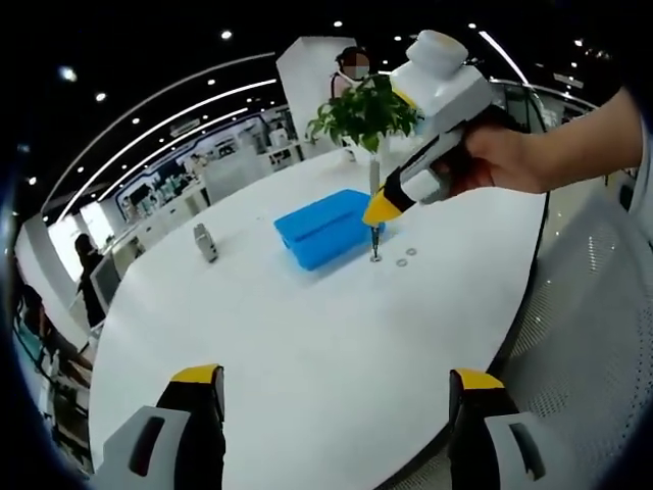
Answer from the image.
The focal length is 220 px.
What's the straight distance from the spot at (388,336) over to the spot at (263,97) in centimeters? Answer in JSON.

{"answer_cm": 568.8}

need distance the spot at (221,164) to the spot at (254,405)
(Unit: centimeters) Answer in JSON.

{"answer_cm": 164.9}

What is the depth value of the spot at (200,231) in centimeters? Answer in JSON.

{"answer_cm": 43.8}

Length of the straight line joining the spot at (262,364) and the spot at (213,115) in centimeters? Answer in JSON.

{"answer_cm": 551.5}

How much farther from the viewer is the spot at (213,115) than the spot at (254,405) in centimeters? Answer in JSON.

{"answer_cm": 327.6}

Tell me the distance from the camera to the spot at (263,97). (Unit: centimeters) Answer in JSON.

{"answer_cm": 377.5}

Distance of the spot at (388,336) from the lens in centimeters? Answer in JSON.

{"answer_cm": 21.3}

